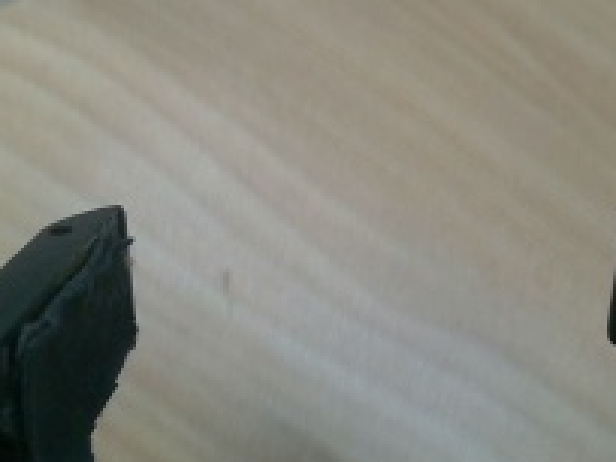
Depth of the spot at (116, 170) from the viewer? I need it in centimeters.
around 16.3cm
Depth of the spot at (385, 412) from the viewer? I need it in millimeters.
around 152mm
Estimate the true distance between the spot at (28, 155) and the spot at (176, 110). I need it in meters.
around 0.039m
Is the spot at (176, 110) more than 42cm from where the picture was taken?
no
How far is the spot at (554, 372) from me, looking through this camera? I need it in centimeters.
around 16.5cm
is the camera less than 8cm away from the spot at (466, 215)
no
